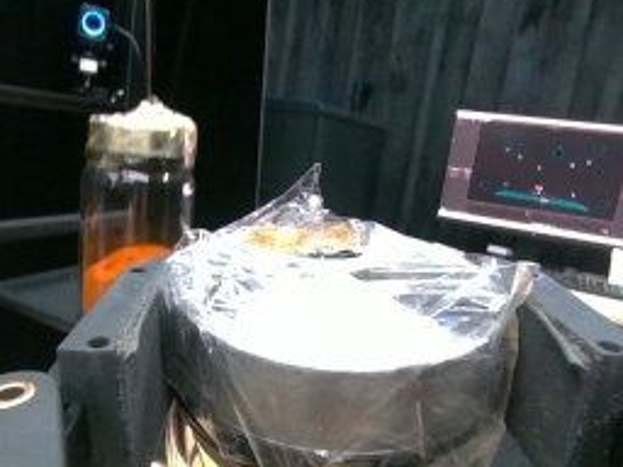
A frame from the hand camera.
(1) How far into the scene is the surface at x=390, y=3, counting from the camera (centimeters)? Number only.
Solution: 222.2
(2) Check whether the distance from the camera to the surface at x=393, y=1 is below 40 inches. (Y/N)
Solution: N
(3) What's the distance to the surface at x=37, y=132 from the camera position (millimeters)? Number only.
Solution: 1311
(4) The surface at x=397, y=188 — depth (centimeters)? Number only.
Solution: 224.0
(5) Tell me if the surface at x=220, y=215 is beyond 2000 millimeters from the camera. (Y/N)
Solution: N
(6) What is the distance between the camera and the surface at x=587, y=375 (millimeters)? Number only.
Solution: 72
